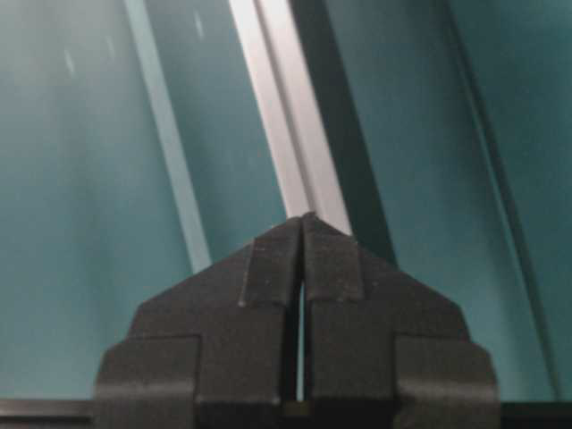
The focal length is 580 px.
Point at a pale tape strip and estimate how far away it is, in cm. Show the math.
Position in the image: (164, 133)
Edges: (158, 136), (179, 131)
Span in pixels = √((179 − 158)² + (136 − 131)²) = 22 px
True span ≈ 1.4 cm
Depth = focal length × true span / span in pixels = 580 × 1.4 / 22 = 36.9 cm
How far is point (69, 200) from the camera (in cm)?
36.8
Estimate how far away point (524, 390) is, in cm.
33.9
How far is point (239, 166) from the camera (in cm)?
36.0
